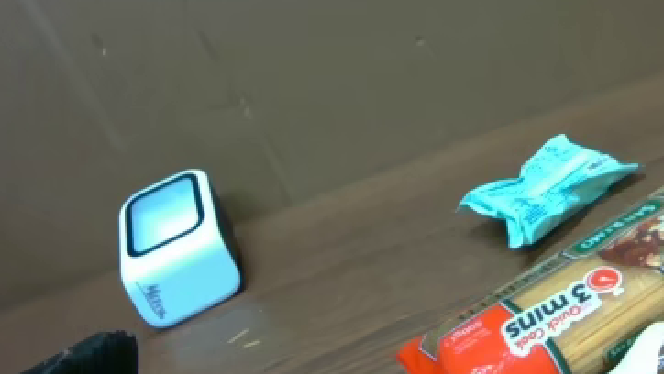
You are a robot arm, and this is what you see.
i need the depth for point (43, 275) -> 29.6 inches, roughly.
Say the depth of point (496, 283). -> Maybe 15.9 inches.
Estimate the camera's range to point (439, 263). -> It's about 18.0 inches away.
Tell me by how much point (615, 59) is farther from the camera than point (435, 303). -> Depth difference is 6.2 inches.
